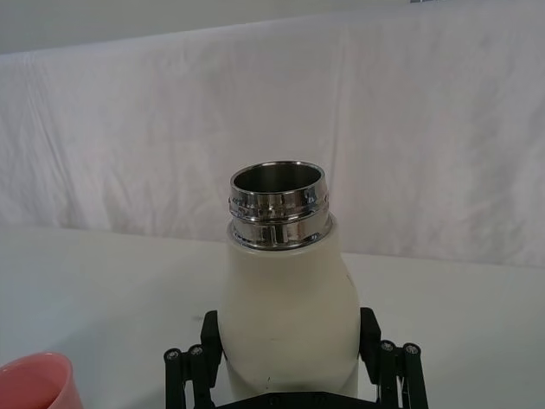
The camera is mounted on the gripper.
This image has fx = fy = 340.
**Identify the one closer to the camera: the spot at (222, 124) or the spot at (163, 317).**
The spot at (163, 317) is in front.

**Work out how far the thermos @ (285, 334) is from the spot at (335, 345). Measure in cm.**
About 2.3 cm.

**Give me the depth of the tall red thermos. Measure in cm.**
The camera can't see the tall red thermos from here.

**Can you estimate how far the spot at (499, 388) is from the spot at (439, 90), in cm?**
roughly 33.1 cm

